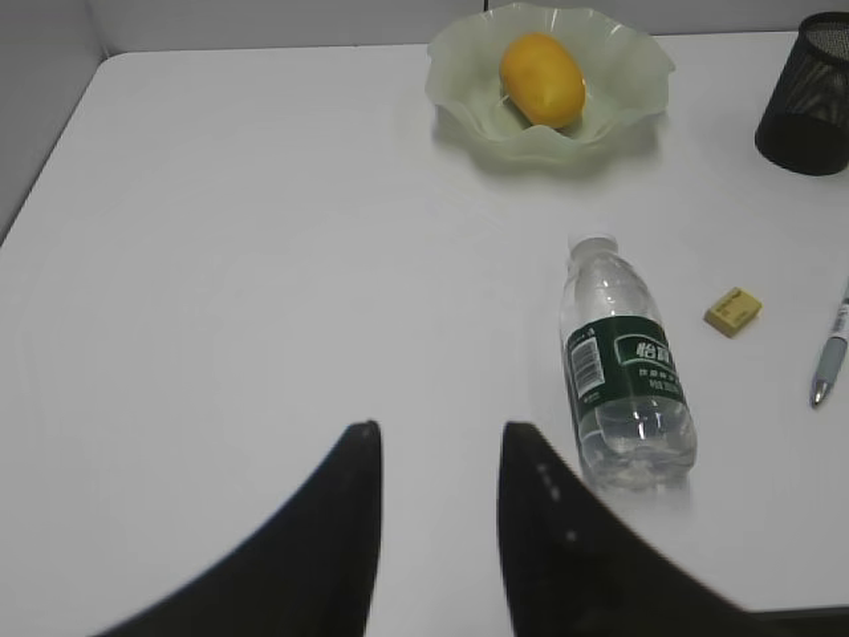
The separation between the fingertips and the bottle at (634,430) measures 0.248 m.
The lateral offset of the yellow eraser at (732,312) from the gripper fingertips is 0.201 m right.
